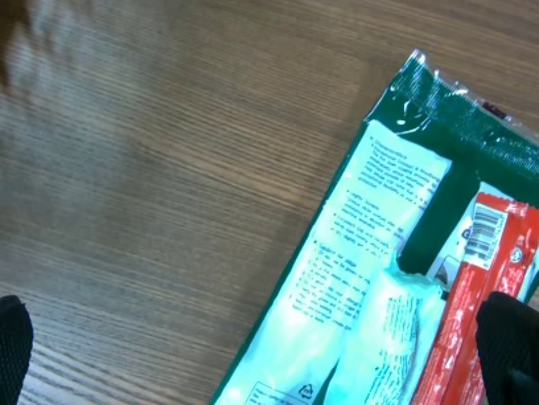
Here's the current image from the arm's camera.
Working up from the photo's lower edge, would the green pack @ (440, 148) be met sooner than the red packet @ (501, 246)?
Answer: no
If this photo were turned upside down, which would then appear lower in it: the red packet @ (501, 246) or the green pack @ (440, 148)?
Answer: the green pack
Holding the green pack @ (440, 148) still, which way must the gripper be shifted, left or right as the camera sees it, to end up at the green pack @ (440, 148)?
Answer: right
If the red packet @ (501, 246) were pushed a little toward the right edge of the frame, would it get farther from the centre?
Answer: yes
